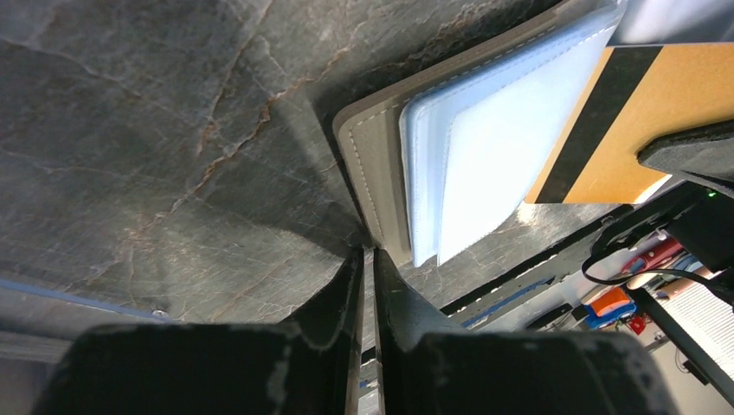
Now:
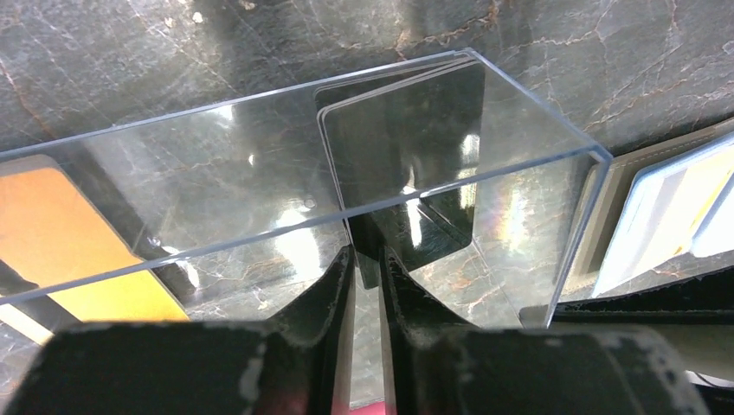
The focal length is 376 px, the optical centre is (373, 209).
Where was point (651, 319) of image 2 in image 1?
moved
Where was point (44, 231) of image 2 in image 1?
out of view
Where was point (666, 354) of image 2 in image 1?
on the gripper
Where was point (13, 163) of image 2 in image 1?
out of view
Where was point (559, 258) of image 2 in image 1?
hidden
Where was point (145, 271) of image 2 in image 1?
out of view
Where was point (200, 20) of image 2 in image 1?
out of view
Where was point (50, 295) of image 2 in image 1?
out of view
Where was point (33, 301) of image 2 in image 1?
out of view
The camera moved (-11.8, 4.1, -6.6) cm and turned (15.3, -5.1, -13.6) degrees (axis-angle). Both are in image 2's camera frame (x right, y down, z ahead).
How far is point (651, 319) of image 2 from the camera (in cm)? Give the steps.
Match in image 1: it moved, so can't triangulate
Estimated depth ≈ 10.2 cm
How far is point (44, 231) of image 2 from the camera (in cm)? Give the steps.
Match in image 1: out of view, so can't triangulate
Estimated depth ≈ 12.4 cm
